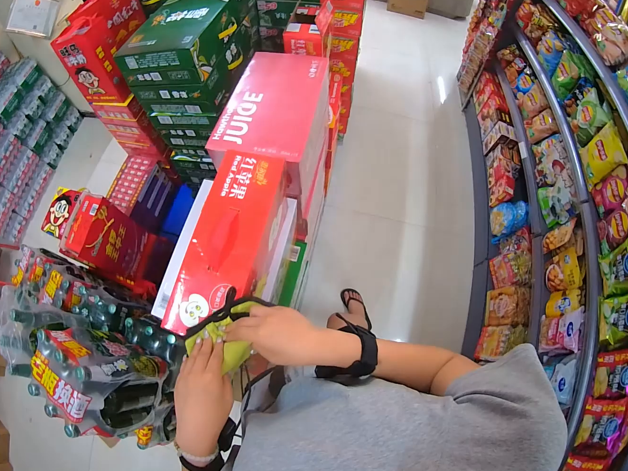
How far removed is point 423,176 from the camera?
1.75 meters

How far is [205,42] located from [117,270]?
964 millimetres

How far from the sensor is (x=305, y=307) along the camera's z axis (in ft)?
4.71

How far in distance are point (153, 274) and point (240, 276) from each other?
99.3 cm

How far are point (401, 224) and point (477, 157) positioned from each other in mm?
718

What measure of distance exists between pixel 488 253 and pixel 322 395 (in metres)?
1.41

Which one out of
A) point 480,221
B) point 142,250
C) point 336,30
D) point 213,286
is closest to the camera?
point 213,286

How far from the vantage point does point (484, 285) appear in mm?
1327

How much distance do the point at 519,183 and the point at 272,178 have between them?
1815 millimetres

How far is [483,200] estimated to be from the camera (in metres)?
1.52

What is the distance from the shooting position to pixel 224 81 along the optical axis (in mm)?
767

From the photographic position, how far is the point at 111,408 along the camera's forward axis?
0.41 metres

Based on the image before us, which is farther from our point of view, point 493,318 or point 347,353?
point 493,318

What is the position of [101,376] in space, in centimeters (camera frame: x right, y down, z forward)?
(-36.6, 27.2, 37.8)

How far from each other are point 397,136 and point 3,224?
140.47 inches

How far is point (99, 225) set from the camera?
0.83 meters

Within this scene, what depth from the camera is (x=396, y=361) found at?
36.3cm

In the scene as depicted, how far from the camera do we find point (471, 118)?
1.76m

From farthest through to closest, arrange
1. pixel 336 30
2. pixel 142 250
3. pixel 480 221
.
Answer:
pixel 480 221
pixel 142 250
pixel 336 30

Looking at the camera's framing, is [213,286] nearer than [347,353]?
No

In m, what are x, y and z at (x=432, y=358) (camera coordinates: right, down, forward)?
(0.174, 0.179, 0.370)

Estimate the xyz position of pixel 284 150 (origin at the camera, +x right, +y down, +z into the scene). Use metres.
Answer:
(-0.058, -0.175, 0.581)
